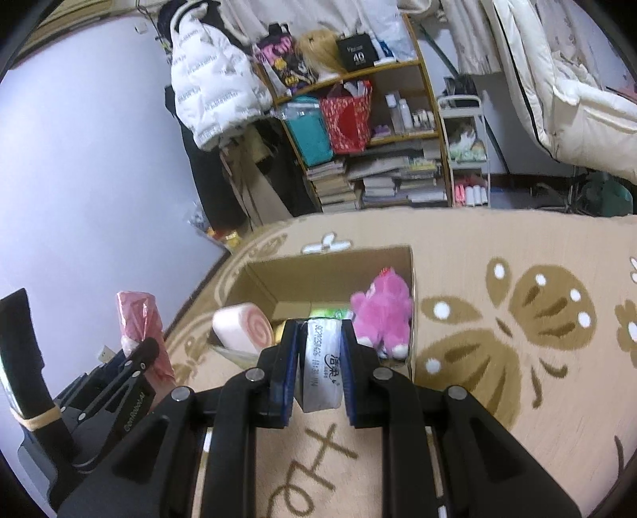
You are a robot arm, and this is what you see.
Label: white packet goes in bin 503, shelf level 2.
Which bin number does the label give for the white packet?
Bin 503
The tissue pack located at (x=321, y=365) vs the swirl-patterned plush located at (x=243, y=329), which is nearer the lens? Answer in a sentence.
That would be the tissue pack.
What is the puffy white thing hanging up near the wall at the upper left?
A white padded jacket
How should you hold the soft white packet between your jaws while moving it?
Grip it gently but firmly so it doesn't slip or get crushed.
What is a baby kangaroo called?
A joey
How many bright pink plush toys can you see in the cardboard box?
One
